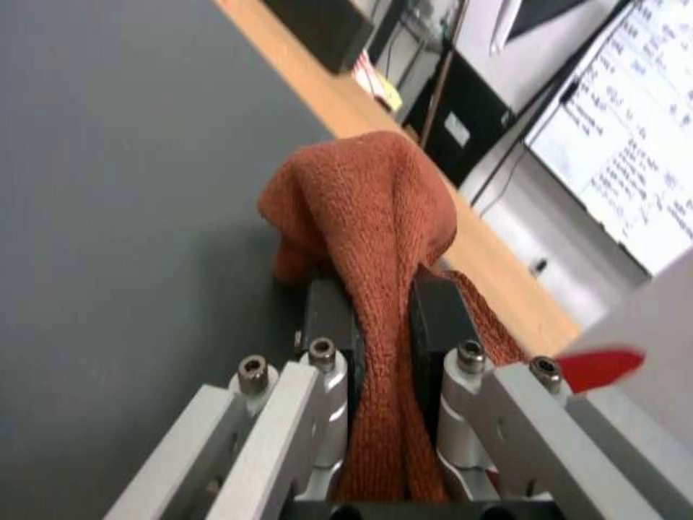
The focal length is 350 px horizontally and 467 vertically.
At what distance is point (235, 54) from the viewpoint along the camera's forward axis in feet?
1.19

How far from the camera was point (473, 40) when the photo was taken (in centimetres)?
227.3

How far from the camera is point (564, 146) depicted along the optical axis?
220.8cm

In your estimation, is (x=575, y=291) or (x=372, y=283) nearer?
(x=372, y=283)

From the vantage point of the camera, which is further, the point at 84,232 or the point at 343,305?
the point at 84,232

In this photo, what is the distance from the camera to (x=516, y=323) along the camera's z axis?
43.6 cm

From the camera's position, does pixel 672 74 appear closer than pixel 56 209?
No

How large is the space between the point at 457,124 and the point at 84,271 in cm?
250.9

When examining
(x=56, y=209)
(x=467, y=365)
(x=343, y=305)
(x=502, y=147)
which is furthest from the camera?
(x=502, y=147)

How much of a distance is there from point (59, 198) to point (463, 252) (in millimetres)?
418

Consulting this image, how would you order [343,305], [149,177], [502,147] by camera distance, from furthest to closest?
[502,147] → [149,177] → [343,305]

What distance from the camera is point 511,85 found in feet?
7.37

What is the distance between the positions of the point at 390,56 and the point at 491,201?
1.44m

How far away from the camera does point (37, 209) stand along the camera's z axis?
149mm

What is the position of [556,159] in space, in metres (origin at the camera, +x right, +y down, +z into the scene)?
(1.348, -0.493, 2.250)

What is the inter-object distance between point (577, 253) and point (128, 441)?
2.87m

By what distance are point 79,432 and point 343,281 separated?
9.6cm

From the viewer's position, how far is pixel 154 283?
6.44 inches

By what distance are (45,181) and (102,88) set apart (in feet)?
0.25

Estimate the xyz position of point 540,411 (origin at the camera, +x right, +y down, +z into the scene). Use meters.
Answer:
(0.038, 0.022, 0.068)

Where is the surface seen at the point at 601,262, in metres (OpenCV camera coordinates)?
(1.745, 0.005, 2.391)

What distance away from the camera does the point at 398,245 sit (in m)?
0.12

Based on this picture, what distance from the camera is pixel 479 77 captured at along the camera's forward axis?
2.27 m
